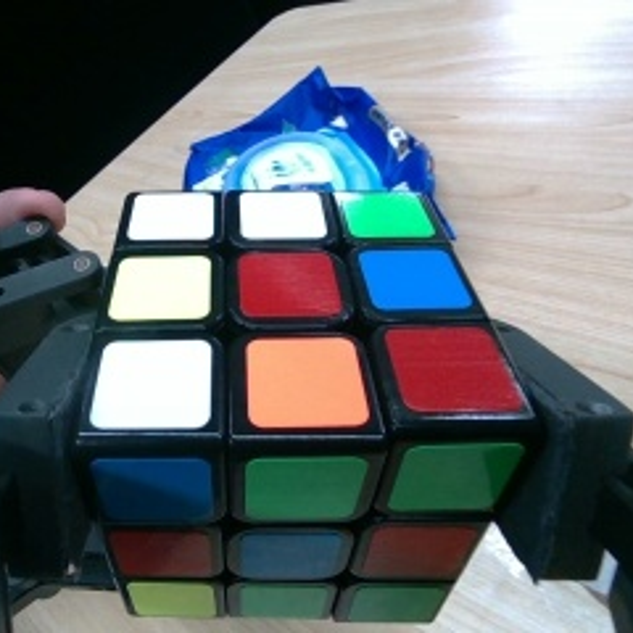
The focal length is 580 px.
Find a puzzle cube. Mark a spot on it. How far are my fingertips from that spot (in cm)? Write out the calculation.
Where the fingertips would meet: at (278, 349), depth ≈ 11.2 cm
Puzzle cube: at (296, 396), depth ≈ 7.3 cm
Forward = object depth − fingertip depth = 7.3 − 11.2 = -3.9 cm
Right of the fingertips ≈ -0.1 cm
Down from the fingertips ≈ 0.4 cm
Straight-line distance = √(forward² + right² + down²) = √((-3.9)² + (-0.1)² + 0.4²) = 3.9 cm
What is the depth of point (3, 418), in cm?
6.6
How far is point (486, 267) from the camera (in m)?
0.271
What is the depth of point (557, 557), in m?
0.072
